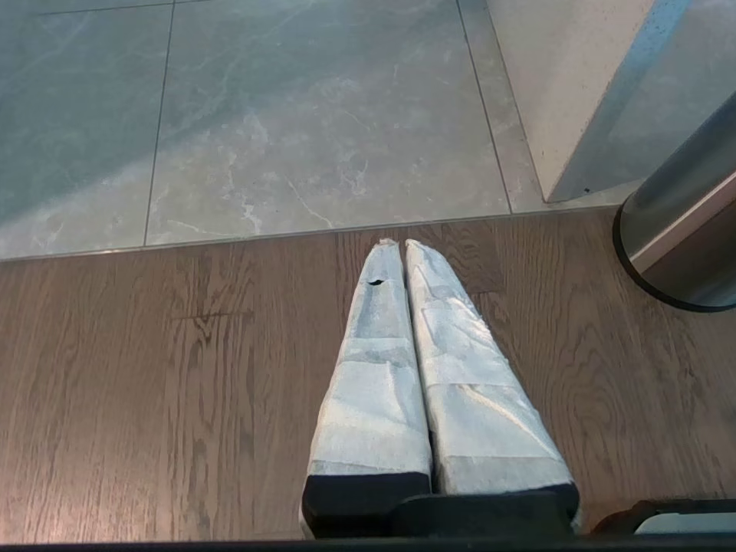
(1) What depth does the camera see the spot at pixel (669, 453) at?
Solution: 67.0 cm.
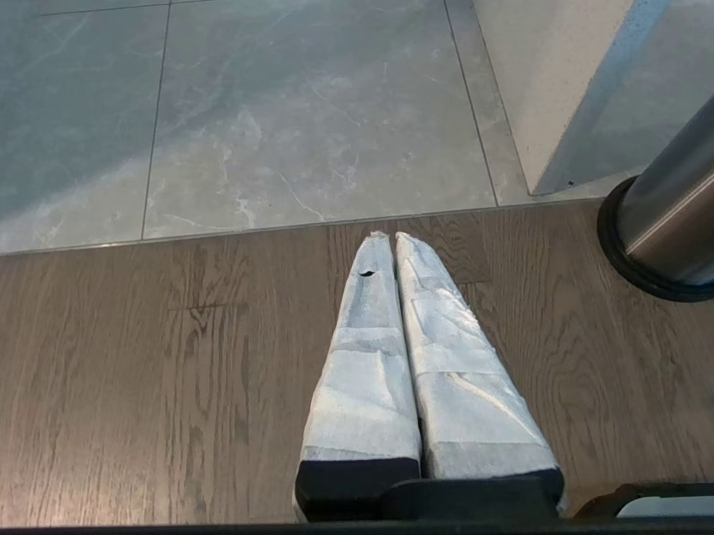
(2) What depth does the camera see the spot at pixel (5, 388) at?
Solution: 70.4 cm.
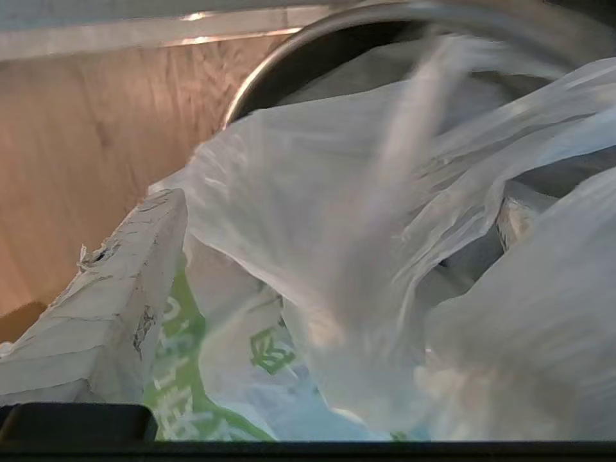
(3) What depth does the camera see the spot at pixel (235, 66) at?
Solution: 56.1 cm.
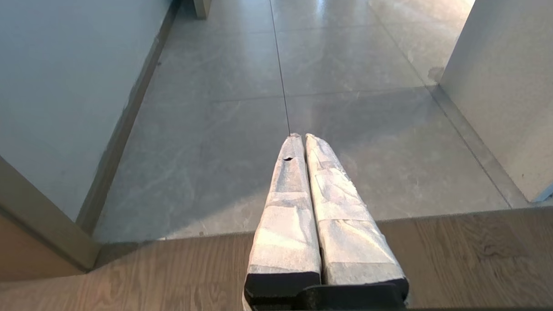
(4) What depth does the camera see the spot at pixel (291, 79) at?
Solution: 131.1 cm.
